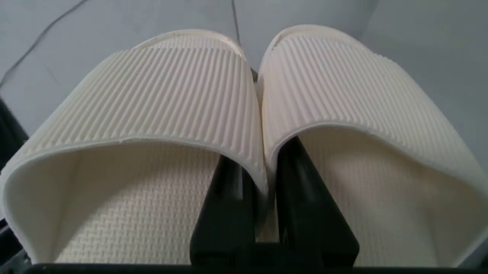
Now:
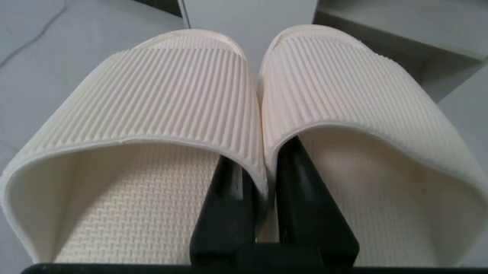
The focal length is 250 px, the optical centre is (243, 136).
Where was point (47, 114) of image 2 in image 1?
[101, 55]
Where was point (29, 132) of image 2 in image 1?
[83, 69]
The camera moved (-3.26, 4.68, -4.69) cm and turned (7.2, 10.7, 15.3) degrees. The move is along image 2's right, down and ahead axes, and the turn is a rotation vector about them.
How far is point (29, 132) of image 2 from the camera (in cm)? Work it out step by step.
Same point in image 1: (83, 69)
Lens distortion: small
Without the rotation = (83, 69) rotated by (-7.2, -10.7, -15.3) degrees = (1, 151)
Disparity in x = 1 - 29 = -28 px
Pixels from centre = 1 - 243 = -242 px
Depth = (focal length × move right - pixels from centre × move ahead) / disparity = (250 × (-3.26) - (-242) × (-4.69)) / (-28) = (-815 - 1134.98) / (-28) = -1949.98 / (-28) = 69.6 cm
